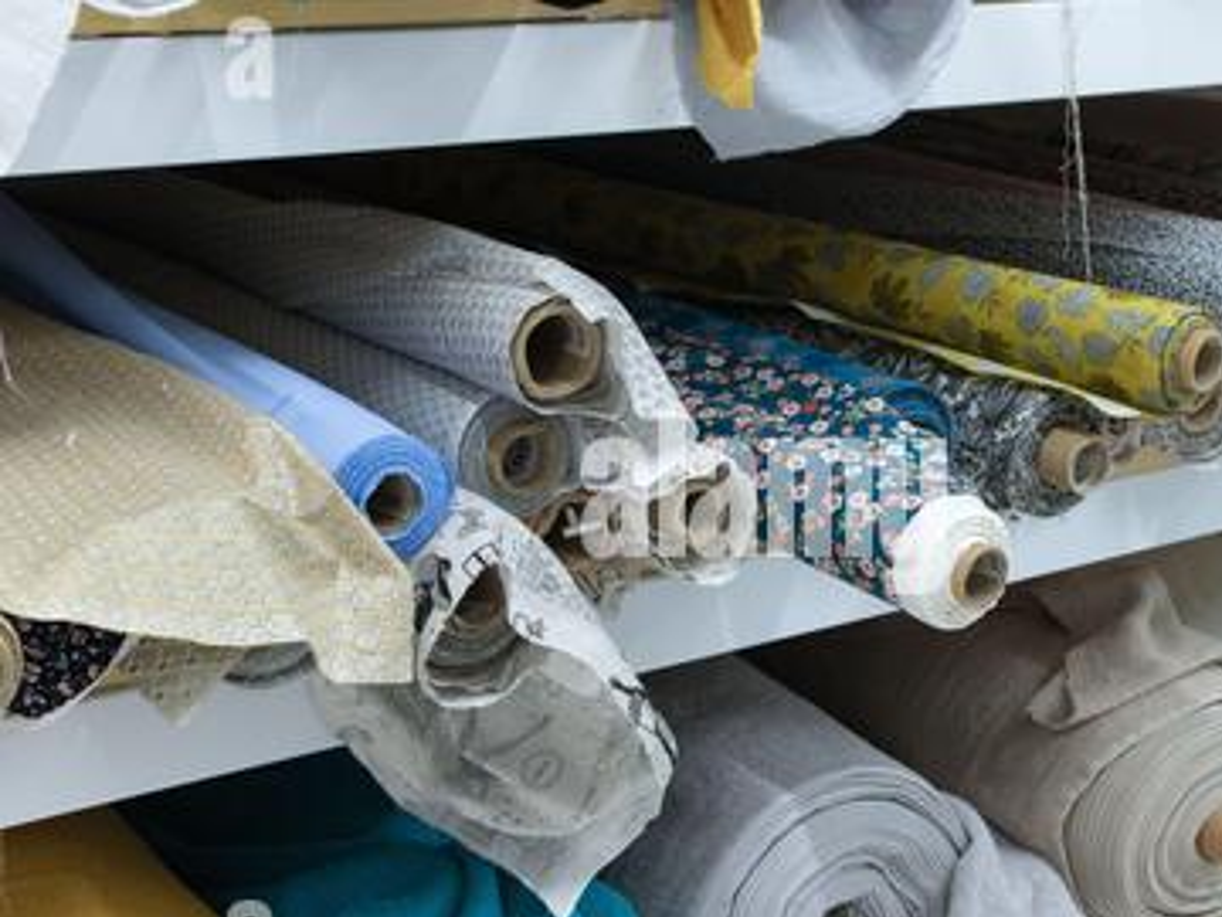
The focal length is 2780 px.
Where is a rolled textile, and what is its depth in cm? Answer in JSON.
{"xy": [833, 276], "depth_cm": 231.4}
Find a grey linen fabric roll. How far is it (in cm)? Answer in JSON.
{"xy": [1077, 738], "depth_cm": 251.8}
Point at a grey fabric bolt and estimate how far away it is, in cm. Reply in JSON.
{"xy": [992, 219], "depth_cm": 242.8}
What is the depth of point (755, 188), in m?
2.551
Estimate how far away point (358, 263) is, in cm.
206.4
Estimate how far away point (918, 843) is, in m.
2.407
